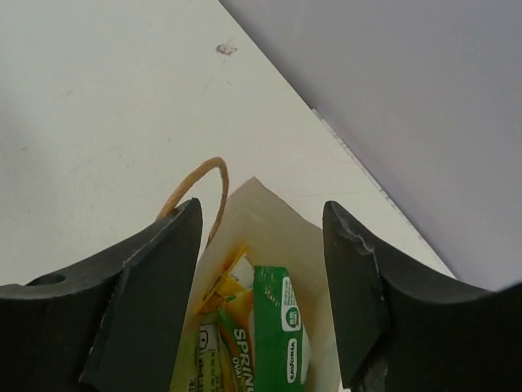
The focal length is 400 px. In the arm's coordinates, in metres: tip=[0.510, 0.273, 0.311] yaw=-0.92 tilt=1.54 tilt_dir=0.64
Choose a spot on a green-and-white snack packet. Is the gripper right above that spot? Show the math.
Green-and-white snack packet: at (281, 334)
Going straight down, the gripper lands at: (210, 362)
Error right in the picture ≈ 0.027 m
Error up in the picture ≈ -0.023 m (measured in the arm's xy plane; from this camera angle, the point appears above the landing spot)
Picture right, in the arm's axes = (cos(yaw), sin(yaw)) = (cos(-0.92), sin(-0.92)) = (0.606, -0.796)
Picture up, in the arm's axes = (-sin(yaw), cos(yaw)) = (0.796, 0.606)
Move = error right · picture right + error up · picture up = 0.027 · (0.606, -0.796) + (-0.023) · (0.796, 0.606) = (-0.002, -0.035) m
Goal = tip + move = (0.510, 0.273) + (-0.002, -0.035) = (0.508, 0.238) m
Length of the move = √((-0.002)² + (-0.035)²) = 0.035 m
Lined up (within 0.02 m)? 0.035 ≥ 0.02, so no
